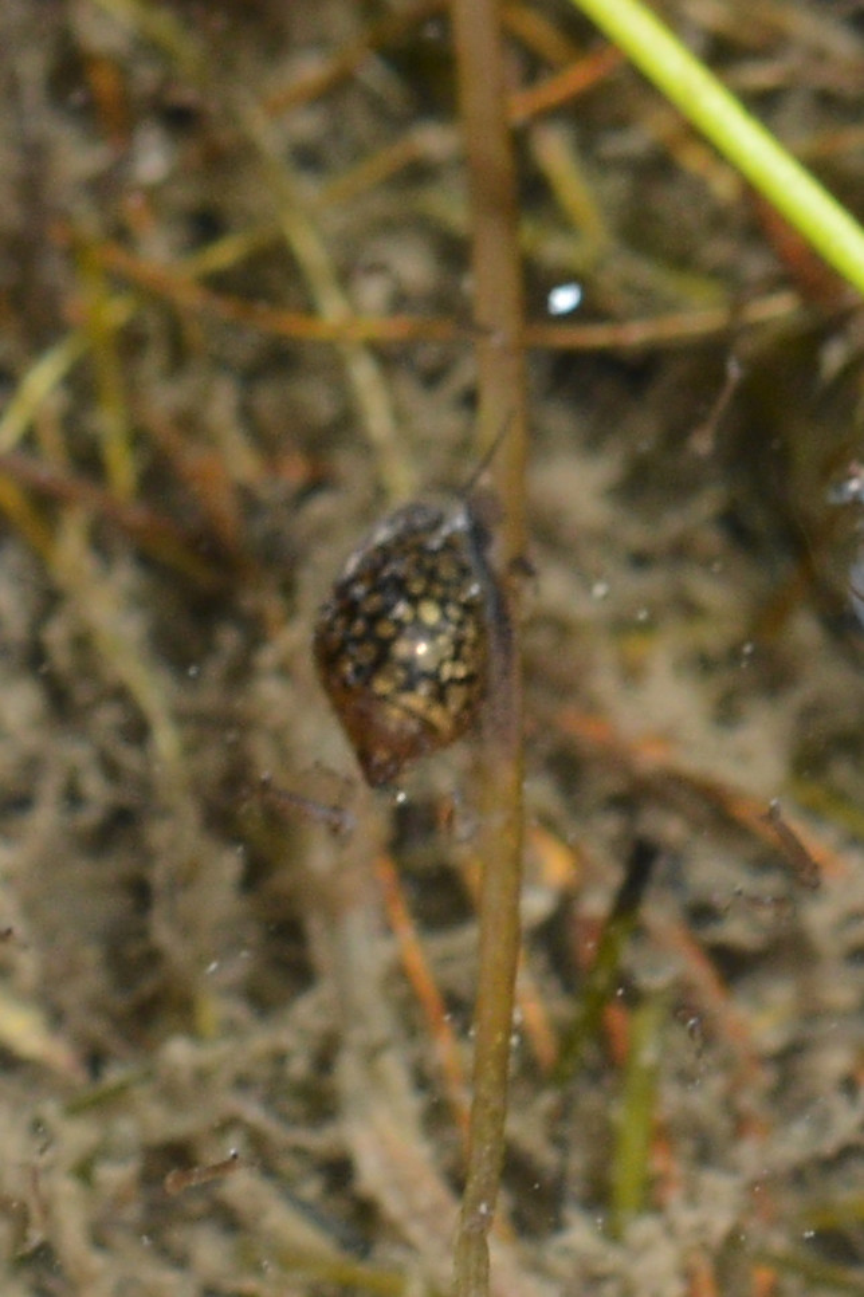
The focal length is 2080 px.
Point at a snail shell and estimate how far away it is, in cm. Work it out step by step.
Pixel: (408, 636)
Opposite edges: (376, 786), (435, 507)
Span in pixels = sqrt((435 - 376)^2 + (786 - 507)^2) = 285 px
Actual span ≈ 1.0 cm
Distance = focal length * actual span / span in pixels = 2080 * 1.0 / 285 = 7.3 cm
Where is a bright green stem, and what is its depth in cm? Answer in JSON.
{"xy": [637, 1113], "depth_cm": 7.3}
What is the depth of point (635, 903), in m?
0.076
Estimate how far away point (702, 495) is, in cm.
8.3
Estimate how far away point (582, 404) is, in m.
0.086
